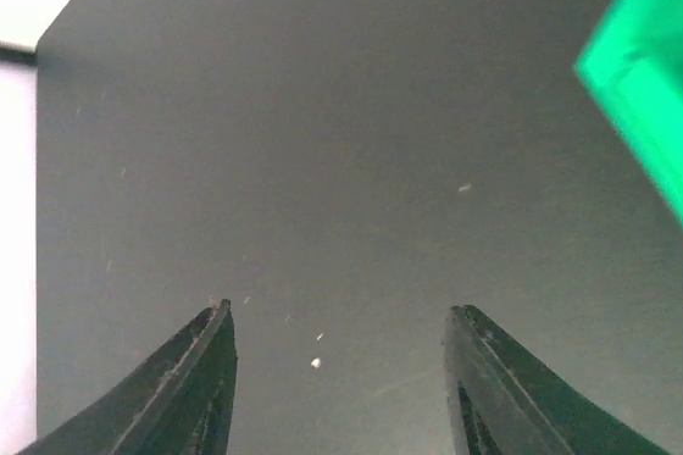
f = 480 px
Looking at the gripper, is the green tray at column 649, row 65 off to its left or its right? Right.
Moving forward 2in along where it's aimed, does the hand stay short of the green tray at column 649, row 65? Yes.
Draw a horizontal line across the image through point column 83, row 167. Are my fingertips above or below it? Below.
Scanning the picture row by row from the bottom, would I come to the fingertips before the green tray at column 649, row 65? Yes.
